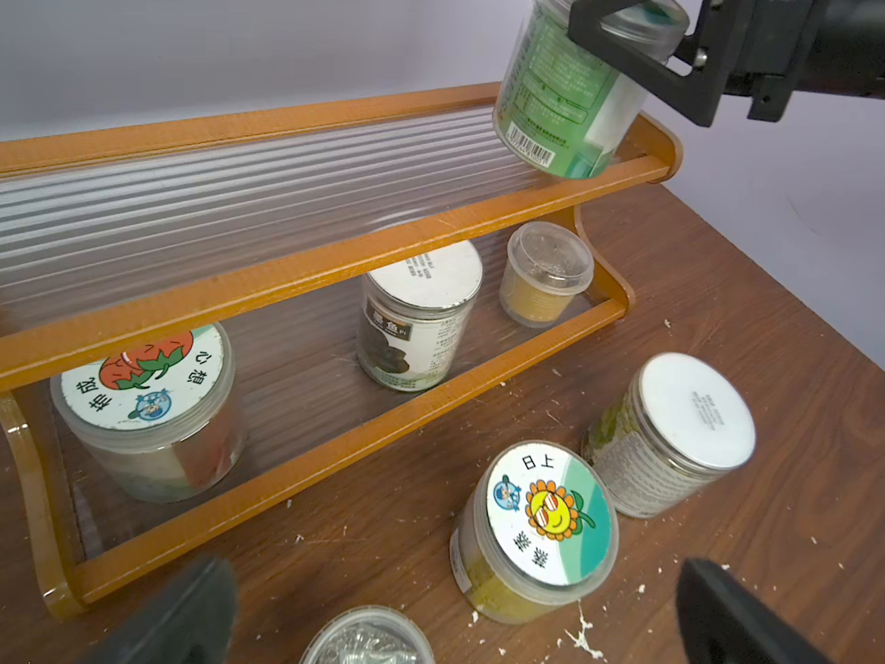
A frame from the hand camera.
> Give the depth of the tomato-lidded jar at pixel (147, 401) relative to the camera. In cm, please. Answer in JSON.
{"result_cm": 23.6}
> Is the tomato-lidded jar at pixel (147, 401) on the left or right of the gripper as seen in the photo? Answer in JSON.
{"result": "left"}
